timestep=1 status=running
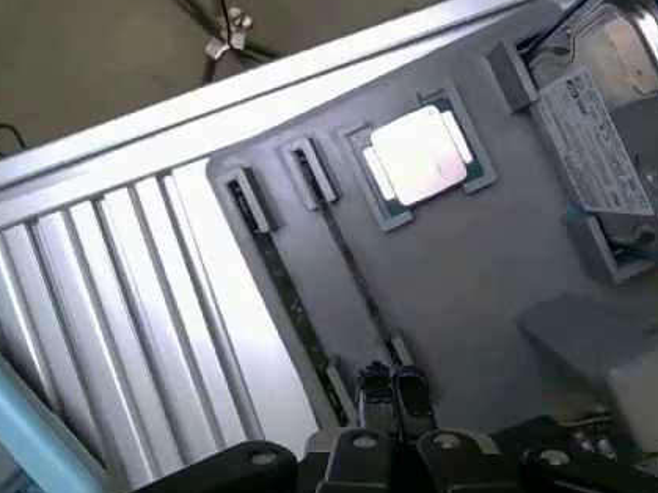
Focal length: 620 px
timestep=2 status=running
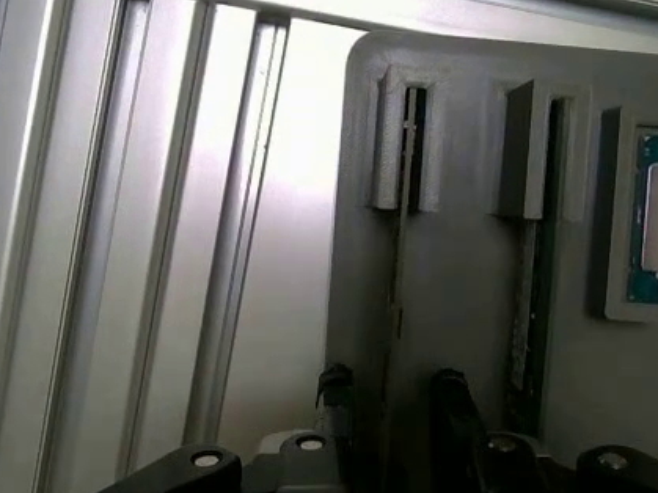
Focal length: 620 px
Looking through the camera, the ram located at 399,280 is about 0.162 metres away.
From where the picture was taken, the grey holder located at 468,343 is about 0.174 metres away.
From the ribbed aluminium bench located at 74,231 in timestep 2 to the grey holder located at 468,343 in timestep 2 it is 0.118 metres.
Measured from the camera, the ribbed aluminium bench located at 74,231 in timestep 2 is 0.182 metres away.
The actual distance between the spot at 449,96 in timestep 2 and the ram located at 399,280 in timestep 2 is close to 0.053 metres.
